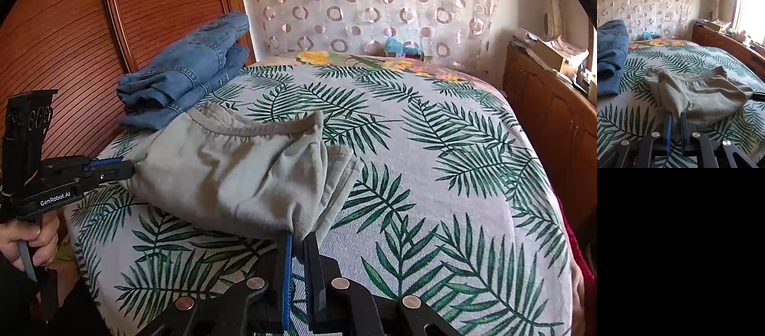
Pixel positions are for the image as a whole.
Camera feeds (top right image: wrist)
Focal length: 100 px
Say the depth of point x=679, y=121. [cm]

10.9 cm

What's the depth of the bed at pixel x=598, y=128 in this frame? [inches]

4.4 in

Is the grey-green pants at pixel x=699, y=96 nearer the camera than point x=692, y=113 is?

no

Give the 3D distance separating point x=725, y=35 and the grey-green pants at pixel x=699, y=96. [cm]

173.7 cm

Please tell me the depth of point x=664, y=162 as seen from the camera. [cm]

9.9 cm

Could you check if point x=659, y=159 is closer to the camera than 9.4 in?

yes

